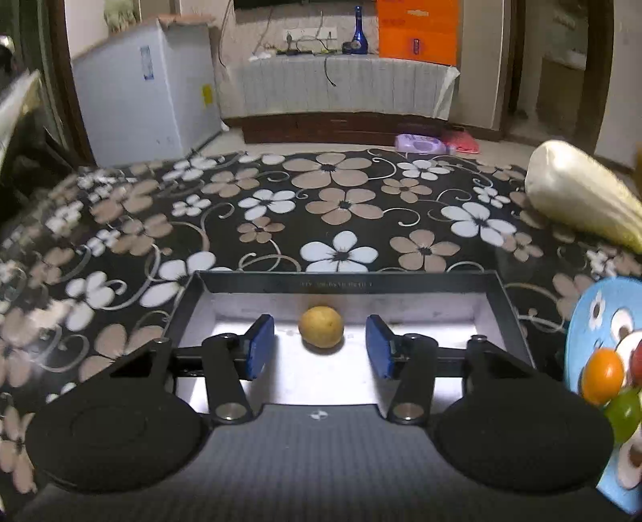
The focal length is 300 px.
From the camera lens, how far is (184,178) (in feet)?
1.17

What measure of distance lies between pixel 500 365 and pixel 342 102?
1609 mm

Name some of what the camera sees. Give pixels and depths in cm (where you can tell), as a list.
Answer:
- blue plate [601, 321]
- black tray [501, 304]: 13.5 cm
- fruit [321, 332]: 15.1 cm
- black flowered cloth [328, 209]: 28.3 cm
- pale cabbage [578, 200]

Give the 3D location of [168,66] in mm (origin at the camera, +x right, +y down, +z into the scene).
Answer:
(-805, -988, 1215)

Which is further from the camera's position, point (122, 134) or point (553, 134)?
point (553, 134)

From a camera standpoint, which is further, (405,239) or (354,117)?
(354,117)

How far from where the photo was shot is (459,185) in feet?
1.03

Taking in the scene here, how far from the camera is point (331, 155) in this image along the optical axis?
14.97 inches

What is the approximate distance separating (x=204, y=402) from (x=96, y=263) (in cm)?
20.0

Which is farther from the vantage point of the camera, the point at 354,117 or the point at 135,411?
the point at 354,117

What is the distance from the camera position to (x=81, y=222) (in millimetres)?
297

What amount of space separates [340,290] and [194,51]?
190.6 cm

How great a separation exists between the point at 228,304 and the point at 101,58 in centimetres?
194.2

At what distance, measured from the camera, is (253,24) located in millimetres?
1514

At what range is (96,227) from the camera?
285mm

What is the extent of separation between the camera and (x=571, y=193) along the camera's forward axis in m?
0.21

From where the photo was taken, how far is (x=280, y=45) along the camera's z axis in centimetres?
160.5

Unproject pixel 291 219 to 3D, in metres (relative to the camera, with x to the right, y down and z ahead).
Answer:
(-0.026, -0.031, 0.274)
